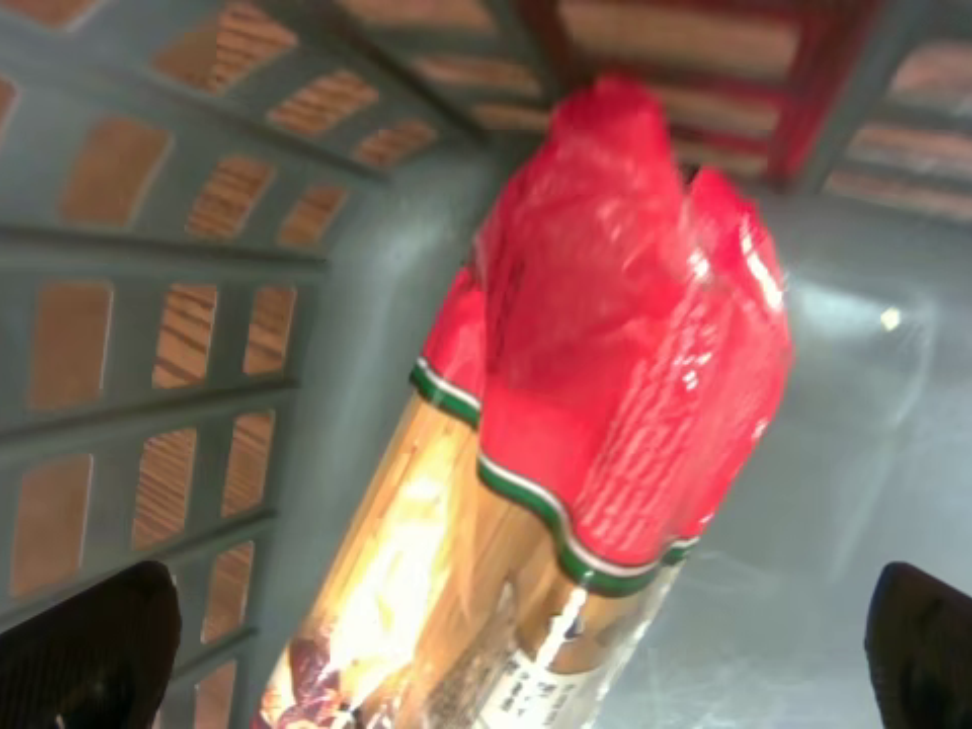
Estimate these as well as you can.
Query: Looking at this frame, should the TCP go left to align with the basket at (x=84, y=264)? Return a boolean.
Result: true
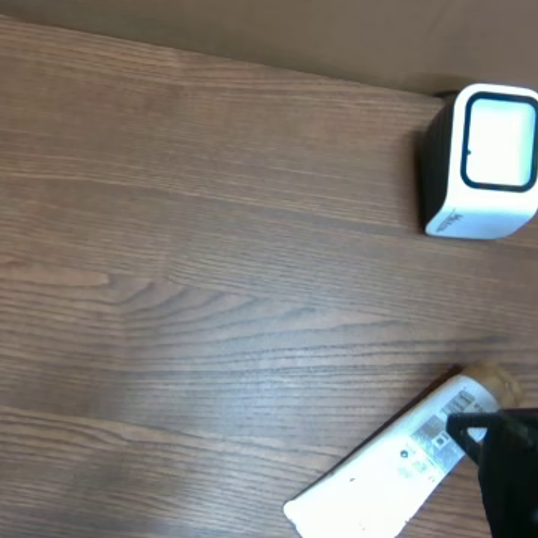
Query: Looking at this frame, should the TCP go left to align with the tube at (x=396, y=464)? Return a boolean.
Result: false
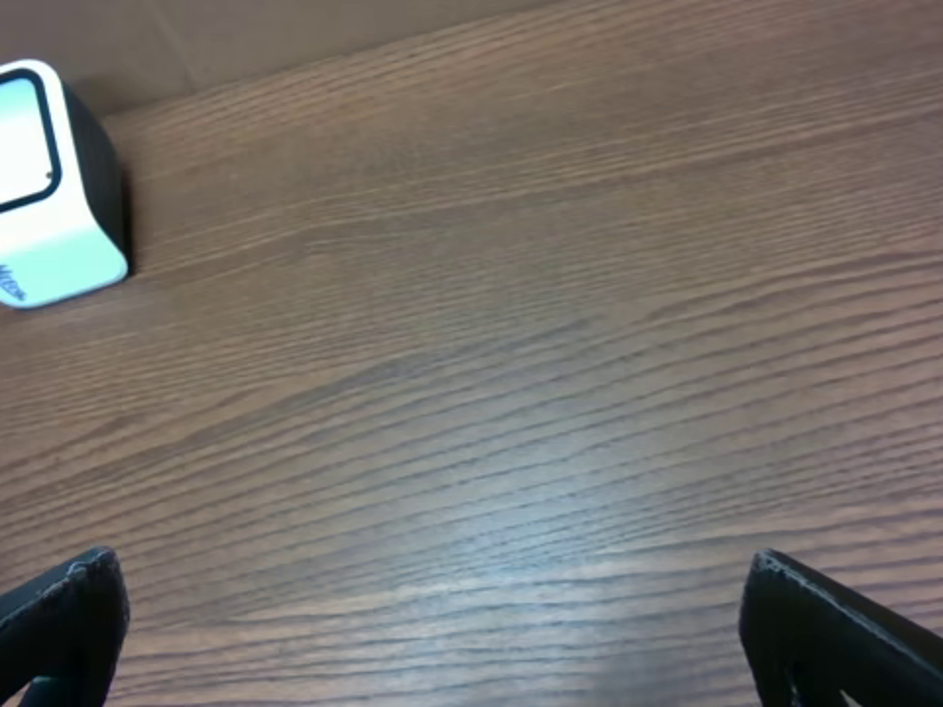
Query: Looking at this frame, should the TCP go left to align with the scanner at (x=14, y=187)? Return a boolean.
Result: true
